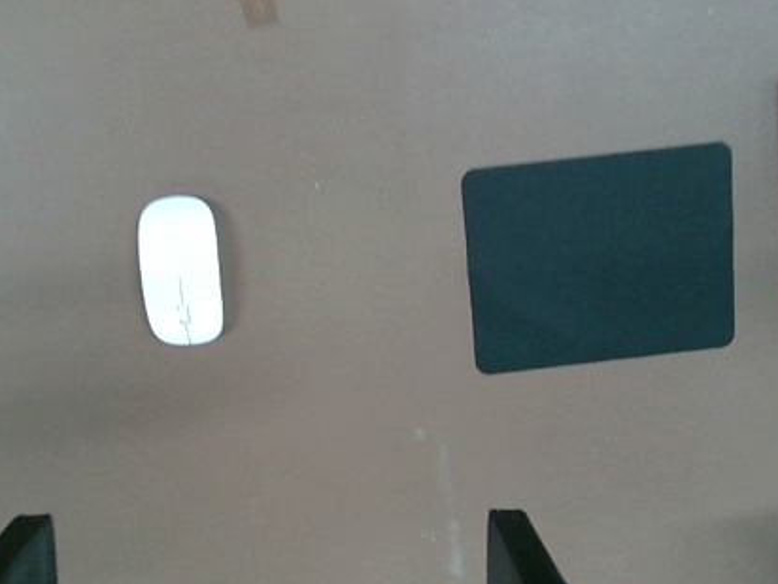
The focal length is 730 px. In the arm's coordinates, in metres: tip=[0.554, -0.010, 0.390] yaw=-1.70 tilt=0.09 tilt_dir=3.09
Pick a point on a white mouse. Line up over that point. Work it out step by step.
White mouse: at (178, 240)
Where the gripper would land: (303, 235)
Gap right in the picture ~ -0.094 m
Gap up in the picture ~ -0.001 m
Picture right, in the arm's axes = (cos(yaw), sin(yaw)) = (cos(-1.70), sin(-1.70)) = (-0.129, -0.992)
Picture up, in the arm's axes = (-sin(yaw), cos(yaw)) = (0.992, -0.129)
Move = gap right * picture right + gap up * picture up = -0.094 * (-0.129, -0.992) + (-0.001) * (0.992, -0.129) = (0.011, 0.093) m
New position = tip + move = (0.554, -0.010) + (0.011, 0.093) = (0.565, 0.083) m
Length of the move = sqrt(0.011**2 + 0.093**2) = 0.094 m
Lined up to begin with (within 0.02 m)? 0.094 >= 0.02, so no
